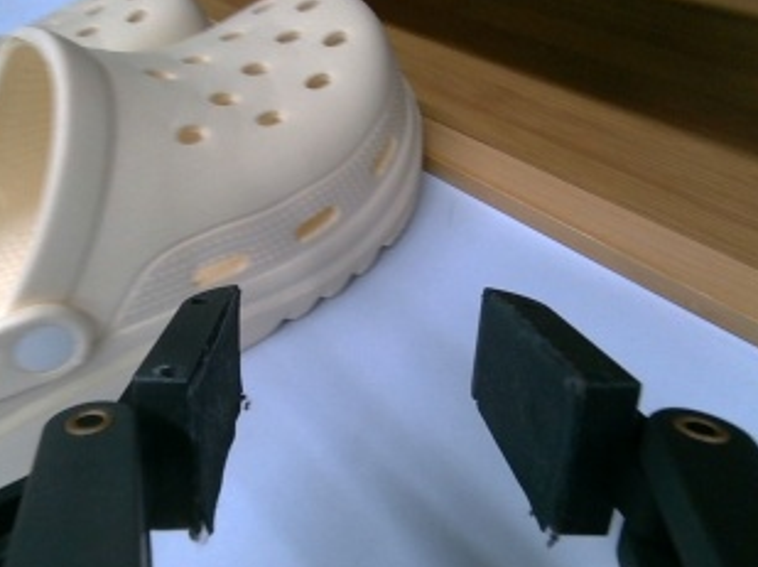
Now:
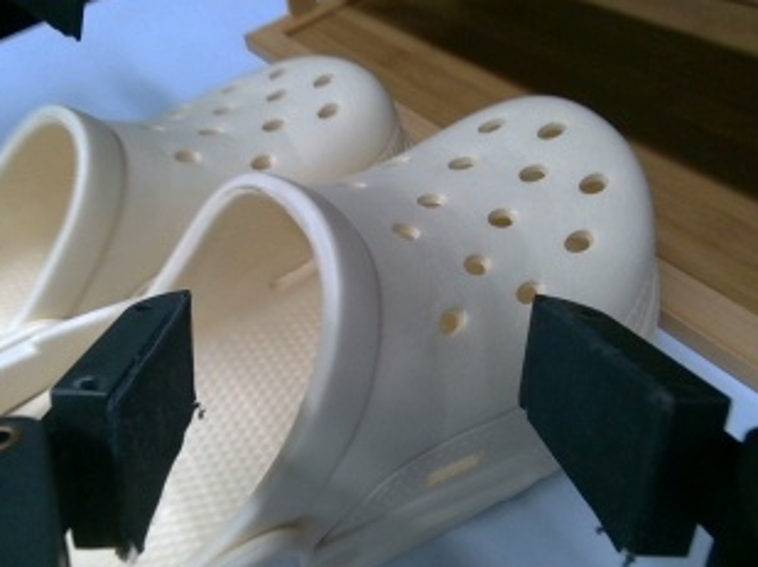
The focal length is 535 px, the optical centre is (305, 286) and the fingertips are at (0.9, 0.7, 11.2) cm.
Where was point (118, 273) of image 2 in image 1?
out of view
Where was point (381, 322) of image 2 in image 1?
[116, 128]
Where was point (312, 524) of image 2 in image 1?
[84, 304]
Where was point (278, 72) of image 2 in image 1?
out of view
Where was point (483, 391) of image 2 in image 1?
[227, 193]
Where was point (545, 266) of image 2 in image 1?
[287, 100]
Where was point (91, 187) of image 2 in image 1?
out of view
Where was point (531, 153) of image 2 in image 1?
[287, 22]
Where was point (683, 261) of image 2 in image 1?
[457, 123]
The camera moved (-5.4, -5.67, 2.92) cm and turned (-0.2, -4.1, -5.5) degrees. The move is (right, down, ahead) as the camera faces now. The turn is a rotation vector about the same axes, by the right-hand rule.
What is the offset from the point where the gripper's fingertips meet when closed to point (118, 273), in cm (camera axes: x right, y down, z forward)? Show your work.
In image 1: out of view, so can't triangulate
Depth by eye ≈ 17.4 cm
Right of the camera = (x - centre x) × depth / focal length = (118 - 305) × 17.4 / 535 = -6.1 cm
Down from the camera = (y - centre y) × depth / focal length = (273 - 286) × 17.4 / 535 = -0.4 cm
Offset = (right, down, depth) - fingertips = (-6.1, -0.4, 17.4) - (0.9, 0.7, 11.2) = (-7.0, -1.1, 6.2) cm
Would the fingertips close on that exact spot? no
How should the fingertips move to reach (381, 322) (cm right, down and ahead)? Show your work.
In image 1: (116, 128)
Lens distortion: small
With the camera's turn undone = (116, 128) rotated by (0.2, 4.1, 5.5) degrees = (173, 114)
Shift in x = 173 - 381 = -208 px
Pixels from centre = 173 - 305 = -132 px
Depth = (focal length × move right - pixels from centre × move ahead) / shift = (535 × (-5.4) - (-132) × 2.92) / (-208) = (-2889 - (-385.44)) / (-208) = -2503.56 / (-208) = 12.0 cm
Right of the camera = (x - centre x) × depth / focal length = (381 - 305) × 12.0 / 535 = 1.7 cm
Down from the camera = (y - centre y) × depth / focal length = (322 - 286) × 12.0 / 535 = 0.8 cm
Offset = (right, down, depth) - fingertips = (1.7, 0.8, 12.0) - (0.9, 0.7, 11.2) = (0.8, 0.1, 0.8) cm
Would the fingertips close on that exact spot? maybe
